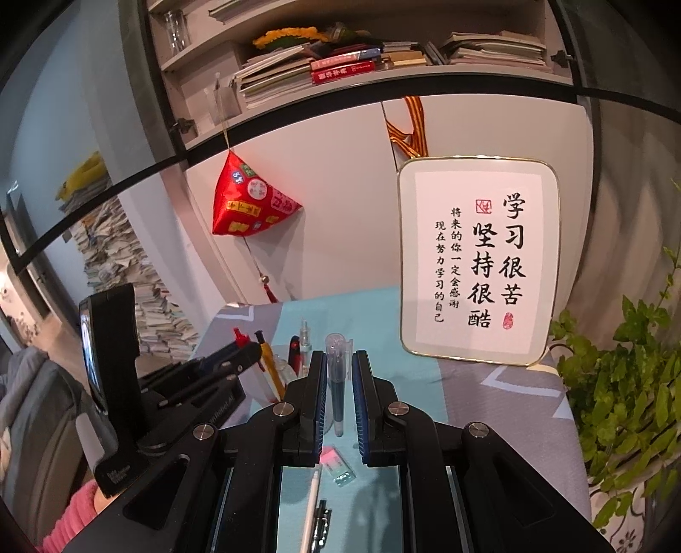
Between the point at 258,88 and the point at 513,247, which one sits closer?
the point at 513,247

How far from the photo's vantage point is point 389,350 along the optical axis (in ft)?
1.130

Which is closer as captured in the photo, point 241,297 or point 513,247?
point 513,247

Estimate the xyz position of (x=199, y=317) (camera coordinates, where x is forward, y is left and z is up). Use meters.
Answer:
(0.812, 0.480, -0.092)

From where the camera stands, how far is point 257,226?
1.728 feet

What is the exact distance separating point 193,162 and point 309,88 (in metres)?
0.357

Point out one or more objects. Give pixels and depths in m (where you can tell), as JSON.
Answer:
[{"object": "small clear box", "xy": [339, 466]}, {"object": "yellow pen", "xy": [270, 366], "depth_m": 0.238}, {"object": "potted plant", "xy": [630, 383]}, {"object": "white pen", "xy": [313, 502], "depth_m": 0.201}, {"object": "clear-capped dark pen", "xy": [339, 383]}]

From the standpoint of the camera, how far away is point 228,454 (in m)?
0.064

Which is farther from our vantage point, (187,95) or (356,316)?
(187,95)

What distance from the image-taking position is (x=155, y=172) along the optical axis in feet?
1.506

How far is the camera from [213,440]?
6.1 centimetres

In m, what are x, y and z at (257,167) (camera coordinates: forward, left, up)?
(0.534, 0.185, 0.282)

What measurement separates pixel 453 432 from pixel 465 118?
561mm

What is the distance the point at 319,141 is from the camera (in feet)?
1.595

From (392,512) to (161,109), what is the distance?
0.889 meters

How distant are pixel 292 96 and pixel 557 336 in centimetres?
77.7

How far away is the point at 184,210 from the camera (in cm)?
58.8

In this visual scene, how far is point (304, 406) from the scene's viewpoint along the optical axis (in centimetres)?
8.2
